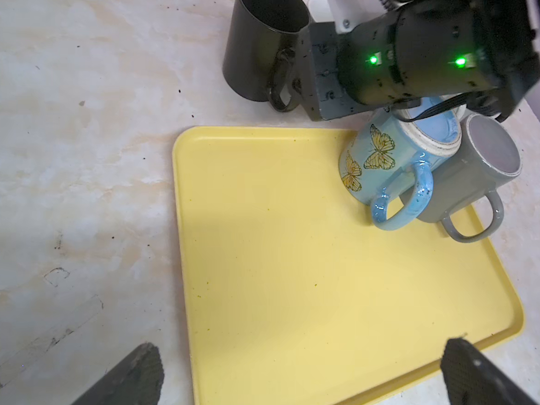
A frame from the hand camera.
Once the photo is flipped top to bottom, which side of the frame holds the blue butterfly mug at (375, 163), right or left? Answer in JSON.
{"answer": "right"}
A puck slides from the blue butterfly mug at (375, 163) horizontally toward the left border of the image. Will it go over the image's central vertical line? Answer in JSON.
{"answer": "yes"}
